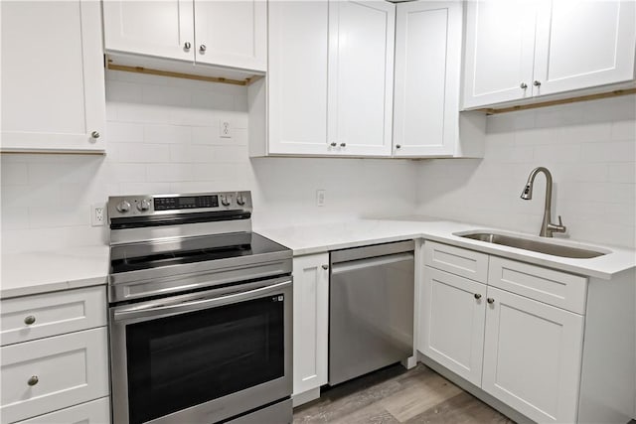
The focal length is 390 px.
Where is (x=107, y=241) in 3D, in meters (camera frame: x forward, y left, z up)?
(2.00, 1.09, -0.15)

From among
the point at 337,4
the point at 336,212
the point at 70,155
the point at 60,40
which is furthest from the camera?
the point at 336,212

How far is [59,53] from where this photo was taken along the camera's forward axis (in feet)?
5.19

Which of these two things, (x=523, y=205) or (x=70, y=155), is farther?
(x=523, y=205)

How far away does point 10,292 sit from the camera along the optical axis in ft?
4.31

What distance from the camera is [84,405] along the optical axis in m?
1.48

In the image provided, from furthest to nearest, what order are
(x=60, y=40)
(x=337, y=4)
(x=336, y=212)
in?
(x=336, y=212) > (x=337, y=4) > (x=60, y=40)

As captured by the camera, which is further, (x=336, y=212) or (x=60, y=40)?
(x=336, y=212)

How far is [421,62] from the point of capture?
8.13ft

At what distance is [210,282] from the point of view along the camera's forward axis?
1645 millimetres

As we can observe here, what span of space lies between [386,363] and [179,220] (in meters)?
1.45

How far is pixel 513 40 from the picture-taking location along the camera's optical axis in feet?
7.00

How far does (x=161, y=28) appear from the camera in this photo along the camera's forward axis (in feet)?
5.87

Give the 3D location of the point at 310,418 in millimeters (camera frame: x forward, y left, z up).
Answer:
(2014, 39, -1076)

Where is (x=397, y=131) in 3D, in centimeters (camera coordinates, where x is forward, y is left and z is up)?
(255, -53, 53)

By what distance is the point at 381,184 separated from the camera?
2967mm

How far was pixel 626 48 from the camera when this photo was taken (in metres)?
1.71

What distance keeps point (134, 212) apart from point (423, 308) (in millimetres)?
1749

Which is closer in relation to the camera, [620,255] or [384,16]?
[620,255]

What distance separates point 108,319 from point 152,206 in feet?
2.31

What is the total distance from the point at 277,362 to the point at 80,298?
922mm

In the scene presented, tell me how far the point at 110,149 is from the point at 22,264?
690mm

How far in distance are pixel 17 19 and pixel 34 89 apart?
0.86 ft
